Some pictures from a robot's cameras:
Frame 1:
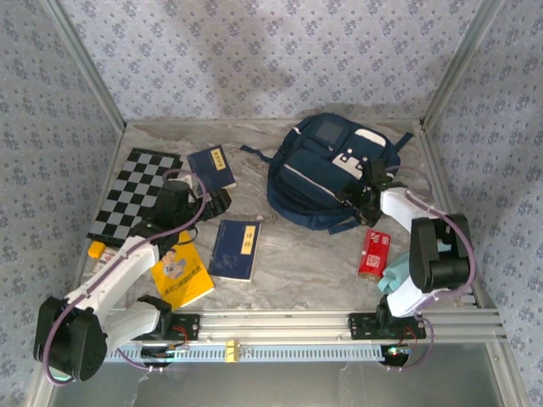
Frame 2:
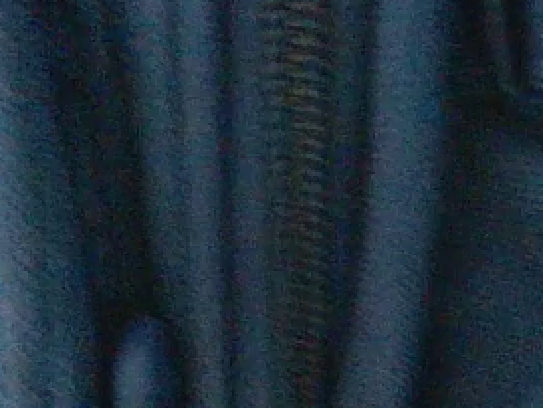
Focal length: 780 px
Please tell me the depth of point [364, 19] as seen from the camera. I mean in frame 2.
7.7 centimeters
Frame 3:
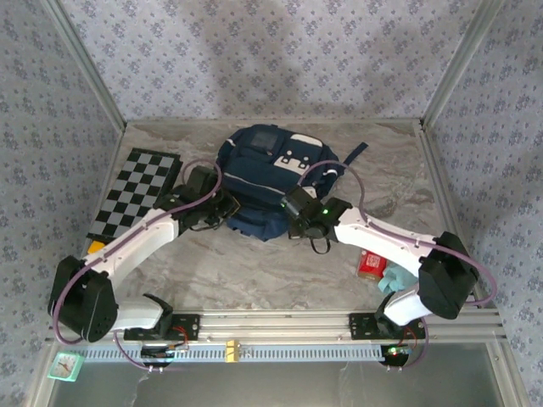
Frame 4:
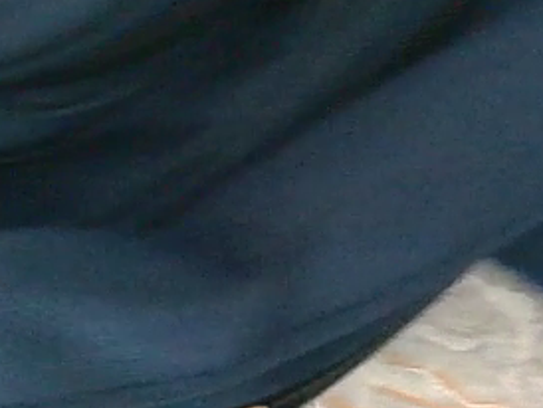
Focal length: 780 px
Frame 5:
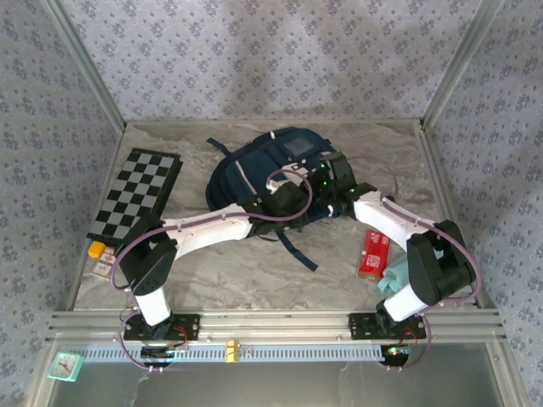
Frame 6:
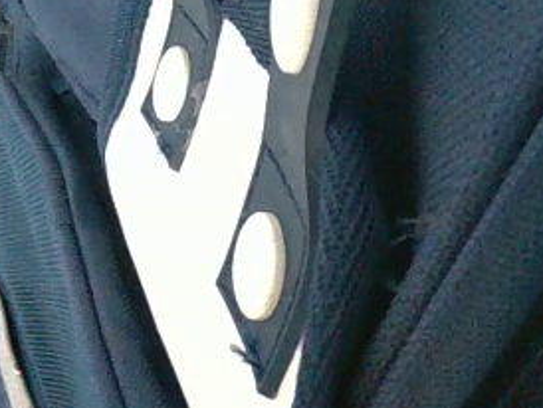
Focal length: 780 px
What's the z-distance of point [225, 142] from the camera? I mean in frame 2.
7.9 centimeters
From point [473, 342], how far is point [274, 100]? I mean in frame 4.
8.1 centimeters
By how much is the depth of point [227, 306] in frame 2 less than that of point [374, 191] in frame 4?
6.2 centimeters
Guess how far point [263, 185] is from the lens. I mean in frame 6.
10.2 centimeters
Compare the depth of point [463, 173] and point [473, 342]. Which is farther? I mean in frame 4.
point [473, 342]
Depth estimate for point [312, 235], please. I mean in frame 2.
8.2 centimeters
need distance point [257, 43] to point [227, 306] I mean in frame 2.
2.7 centimeters
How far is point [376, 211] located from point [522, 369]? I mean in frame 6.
2.4 centimeters
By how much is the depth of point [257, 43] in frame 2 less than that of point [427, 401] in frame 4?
11.0 centimeters
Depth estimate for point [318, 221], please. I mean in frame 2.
8.2 centimeters
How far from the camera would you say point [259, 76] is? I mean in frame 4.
15.4 centimeters
